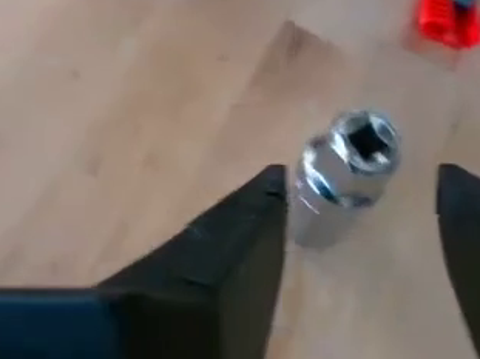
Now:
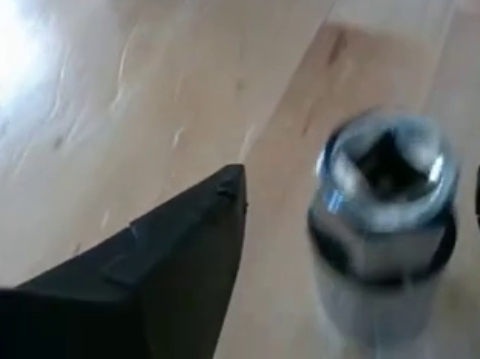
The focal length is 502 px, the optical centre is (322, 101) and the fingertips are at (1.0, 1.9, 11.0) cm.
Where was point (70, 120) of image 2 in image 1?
[84, 58]
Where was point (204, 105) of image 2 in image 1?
[194, 69]
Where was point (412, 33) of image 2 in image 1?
[347, 46]
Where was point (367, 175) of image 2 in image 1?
[353, 143]
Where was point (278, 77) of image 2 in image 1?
[250, 57]
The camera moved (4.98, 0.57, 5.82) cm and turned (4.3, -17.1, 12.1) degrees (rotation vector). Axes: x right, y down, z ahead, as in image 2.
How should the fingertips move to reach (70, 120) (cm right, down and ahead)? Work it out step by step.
Match in image 1: (84, 58)
Lens distortion: small
Without the rotation = (84, 58) rotated by (-4.3, 17.1, -12.1) degrees = (249, 129)
Disparity in x = 249 − 70 = 179 px
Pixels from centre = 249 − 322 = -73 px
Depth = (focal length × move right − pixels from centre × move ahead) / disparity = (502 × 4.98 − (-73) × 5.82) / 179 = (2499.96 − (-424.86)) / 179 = 2924.82 / 179 = 16.3 cm
Right of the camera = (x − centre x) × depth / focal length = (70 − 322) × 16.3 / 502 = -8.2 cm
Down from the camera = (y − centre y) × depth / focal length = (120 − 101) × 16.3 / 502 = 0.6 cm
Offset = (right, down, depth) − fingertips = (-8.2, 0.6, 16.3) − (1.0, 1.9, 11.0) = (-9.2, -1.3, 5.3) cm
Would closing now pinch that exact spot? no
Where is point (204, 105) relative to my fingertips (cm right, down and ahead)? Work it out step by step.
Match in image 1: (194, 69)
Lens distortion: small
Without the rotation = (194, 69) rotated by (-4.3, 17.1, -12.1) degrees = (346, 118)
Disparity in x = 346 − 204 = 142 px
Pixels from centre = 346 − 322 = 24 px
Depth = (focal length × move right − pixels from centre × move ahead) / disparity = (502 × 4.98 − 24 × 5.82) / 142 = (2499.96 − 139.68) / 142 = 2360.28 / 142 = 16.6 cm
Right of the camera = (x − centre x) × depth / focal length = (204 − 322) × 16.6 / 502 = -3.9 cm
Down from the camera = (y − centre y) × depth / focal length = (105 − 101) × 16.6 / 502 = 0.1 cm
Offset = (right, down, depth) − fingertips = (-3.9, 0.1, 16.6) − (1.0, 1.9, 11.0) = (-4.9, -1.8, 5.6) cm
Would closing now pinch that exact spot? no
